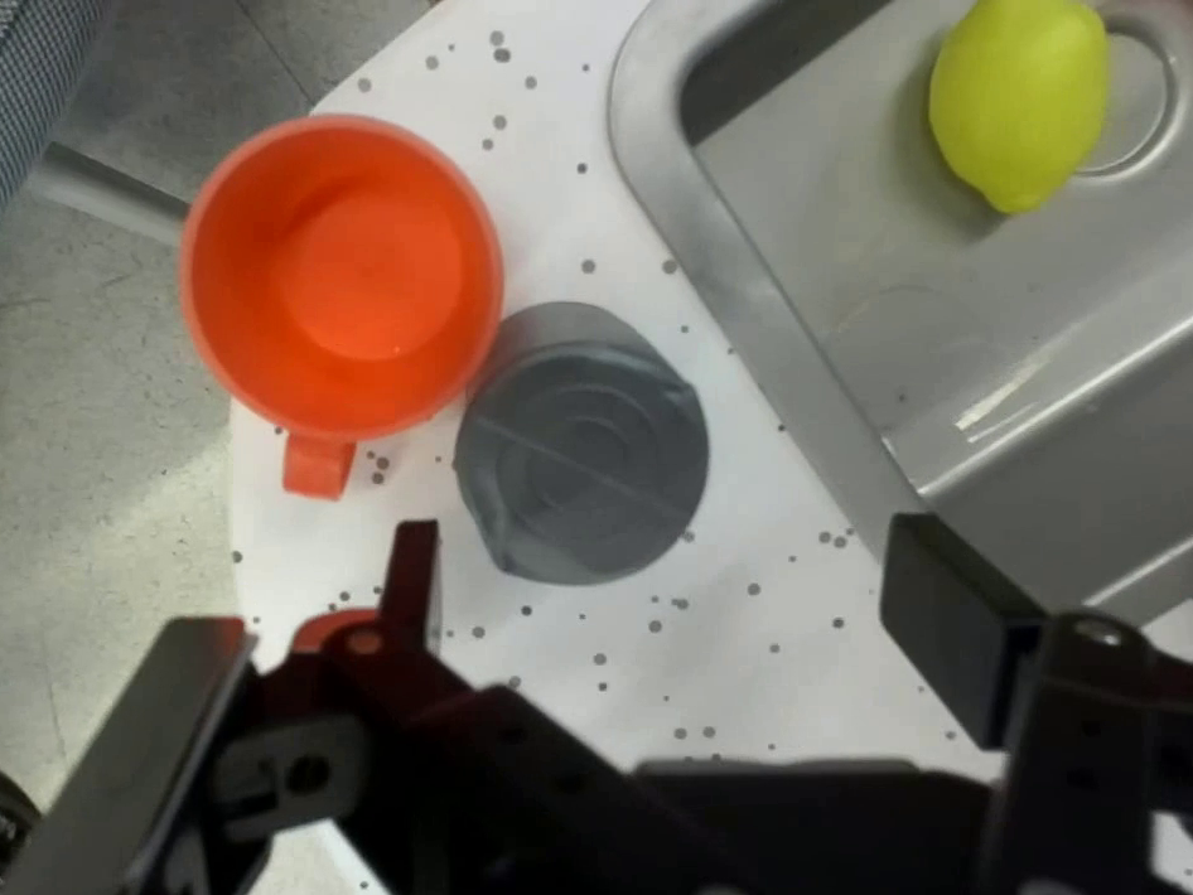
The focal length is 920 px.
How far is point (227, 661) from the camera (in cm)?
10.9
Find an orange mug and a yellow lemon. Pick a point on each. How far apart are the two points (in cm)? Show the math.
Orange mug: pixel (358, 272), depth ≈ 20.5 cm
Yellow lemon: pixel (1020, 107), depth ≈ 22.7 cm
Gap in the image plane ≈ 16.5 cm
Depth gap = 22.7 - 20.5 = 2.2 cm
Total distance = √(gap in the image plane² + depth gap²) = √(16.5² + 2.2²) = 16.6 cm
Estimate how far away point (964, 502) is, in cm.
27.7
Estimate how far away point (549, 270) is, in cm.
20.6
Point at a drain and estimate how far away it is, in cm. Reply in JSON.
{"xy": [1134, 107], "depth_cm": 25.9}
